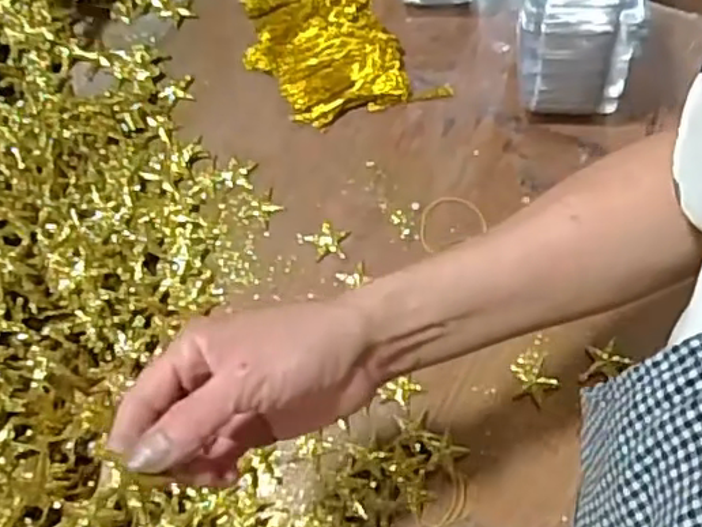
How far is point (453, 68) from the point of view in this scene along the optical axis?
66.2 cm

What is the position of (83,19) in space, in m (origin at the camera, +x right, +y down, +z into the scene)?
(-0.239, -0.218, 0.701)

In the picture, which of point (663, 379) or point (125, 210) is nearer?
point (663, 379)

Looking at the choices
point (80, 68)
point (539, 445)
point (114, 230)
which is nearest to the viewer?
point (539, 445)

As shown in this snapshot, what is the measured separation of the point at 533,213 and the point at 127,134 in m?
0.39

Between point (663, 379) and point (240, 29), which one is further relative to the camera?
point (240, 29)

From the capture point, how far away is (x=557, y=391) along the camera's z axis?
21.91 inches

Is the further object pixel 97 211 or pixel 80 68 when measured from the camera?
pixel 80 68

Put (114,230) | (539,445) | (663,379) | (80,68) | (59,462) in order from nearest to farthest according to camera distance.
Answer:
(663,379), (59,462), (539,445), (114,230), (80,68)

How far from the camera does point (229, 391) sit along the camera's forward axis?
325 mm

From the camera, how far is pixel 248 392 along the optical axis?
32.2 centimetres

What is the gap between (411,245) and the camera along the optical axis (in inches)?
23.92

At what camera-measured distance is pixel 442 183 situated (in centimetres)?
62.7

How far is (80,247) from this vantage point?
0.58 metres

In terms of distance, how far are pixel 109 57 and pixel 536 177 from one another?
1.249 ft

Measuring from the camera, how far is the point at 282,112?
653 millimetres

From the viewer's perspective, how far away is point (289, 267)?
60.5 cm

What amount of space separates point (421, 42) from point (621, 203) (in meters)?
0.35

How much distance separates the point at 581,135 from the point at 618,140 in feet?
0.10

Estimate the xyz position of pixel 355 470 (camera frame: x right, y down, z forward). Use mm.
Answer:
(4, 146, 537)

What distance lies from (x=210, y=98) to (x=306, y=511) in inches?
13.88

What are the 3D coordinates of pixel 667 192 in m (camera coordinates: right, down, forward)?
(0.155, -0.035, 0.374)
